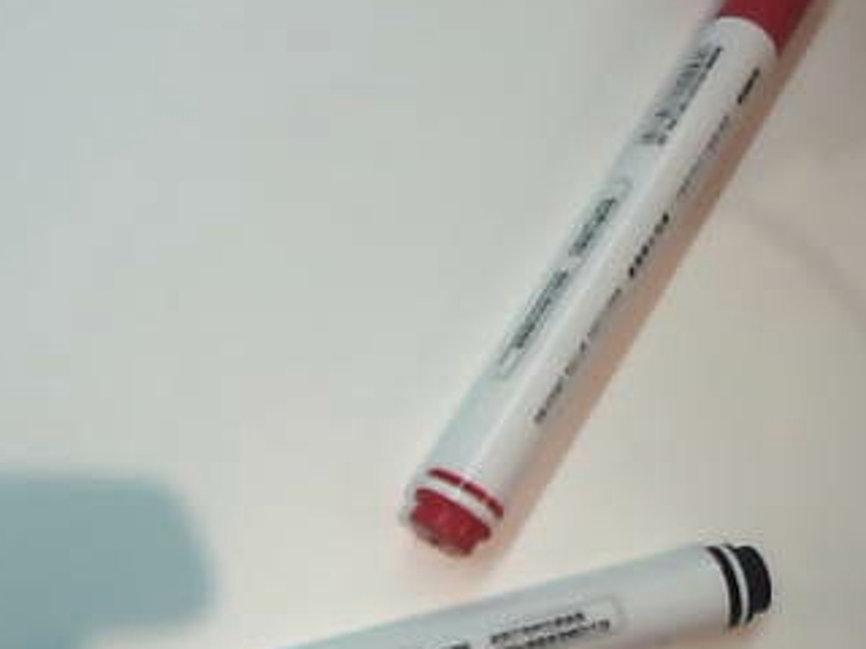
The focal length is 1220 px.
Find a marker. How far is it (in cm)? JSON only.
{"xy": [464, 490], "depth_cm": 20.5}
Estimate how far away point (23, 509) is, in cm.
20.3
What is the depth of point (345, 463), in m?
0.216
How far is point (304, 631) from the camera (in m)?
0.210
